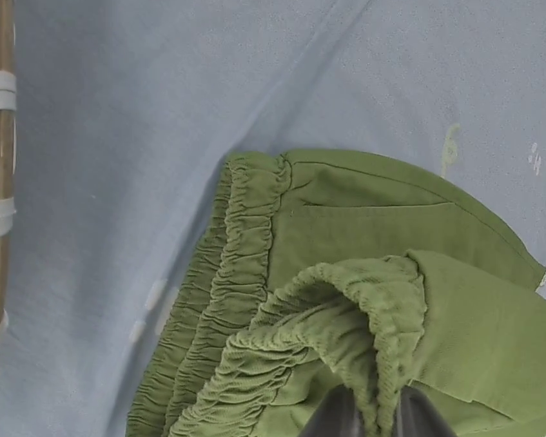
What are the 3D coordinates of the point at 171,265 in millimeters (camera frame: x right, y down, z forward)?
(-50, 23, 166)

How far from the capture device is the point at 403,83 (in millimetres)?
213

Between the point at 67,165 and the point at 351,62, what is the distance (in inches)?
6.38

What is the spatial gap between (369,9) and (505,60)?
196 millimetres

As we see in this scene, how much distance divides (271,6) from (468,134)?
205 millimetres

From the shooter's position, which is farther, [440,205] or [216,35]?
[440,205]

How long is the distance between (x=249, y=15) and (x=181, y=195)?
0.095 m

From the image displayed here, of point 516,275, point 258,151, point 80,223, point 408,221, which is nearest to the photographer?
point 80,223

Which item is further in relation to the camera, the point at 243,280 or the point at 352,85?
the point at 352,85

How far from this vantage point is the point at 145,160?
0.500ft

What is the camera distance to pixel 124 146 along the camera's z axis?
5.81 inches

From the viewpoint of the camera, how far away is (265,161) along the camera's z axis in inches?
6.55

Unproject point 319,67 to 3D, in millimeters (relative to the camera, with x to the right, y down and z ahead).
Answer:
(23, -87, 182)

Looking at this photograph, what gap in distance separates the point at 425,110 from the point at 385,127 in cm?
4.5

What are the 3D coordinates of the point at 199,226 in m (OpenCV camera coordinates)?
(-0.036, 0.004, 0.170)

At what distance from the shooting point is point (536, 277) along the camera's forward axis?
1.284ft

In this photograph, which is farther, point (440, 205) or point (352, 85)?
point (440, 205)

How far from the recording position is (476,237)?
0.273 meters

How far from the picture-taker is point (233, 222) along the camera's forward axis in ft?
0.531

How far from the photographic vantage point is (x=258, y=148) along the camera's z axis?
0.176 meters

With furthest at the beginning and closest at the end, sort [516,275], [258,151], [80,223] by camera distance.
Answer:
[516,275]
[258,151]
[80,223]

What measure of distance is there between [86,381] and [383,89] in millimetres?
241

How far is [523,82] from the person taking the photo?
293 millimetres
